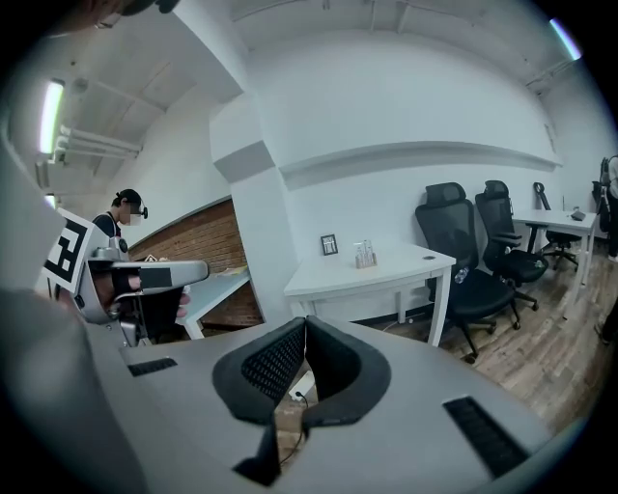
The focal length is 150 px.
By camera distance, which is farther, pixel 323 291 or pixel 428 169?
pixel 428 169

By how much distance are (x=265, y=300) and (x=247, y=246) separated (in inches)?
18.07

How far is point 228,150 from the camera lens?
2.733ft

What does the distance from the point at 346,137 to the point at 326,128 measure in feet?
0.505

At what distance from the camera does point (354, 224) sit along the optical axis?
3.653 feet

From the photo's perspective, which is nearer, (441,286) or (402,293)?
(441,286)

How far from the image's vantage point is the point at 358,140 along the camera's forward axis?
867 mm

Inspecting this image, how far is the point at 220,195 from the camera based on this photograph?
44.17 inches

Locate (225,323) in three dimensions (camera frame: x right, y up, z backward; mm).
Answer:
(-978, -943, -1496)

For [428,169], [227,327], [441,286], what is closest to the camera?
[441,286]

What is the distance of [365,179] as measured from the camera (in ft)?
3.440

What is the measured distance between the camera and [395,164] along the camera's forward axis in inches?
38.89

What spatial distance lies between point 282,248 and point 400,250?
0.790m

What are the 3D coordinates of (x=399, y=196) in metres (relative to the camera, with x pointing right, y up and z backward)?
(0.727, 0.385, -1.023)

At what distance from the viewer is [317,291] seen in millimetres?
624

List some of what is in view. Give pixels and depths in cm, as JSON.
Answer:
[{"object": "holder", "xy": [365, 254], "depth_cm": 71.3}]

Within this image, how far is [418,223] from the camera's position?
3.212 ft

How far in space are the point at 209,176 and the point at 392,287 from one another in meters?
1.591
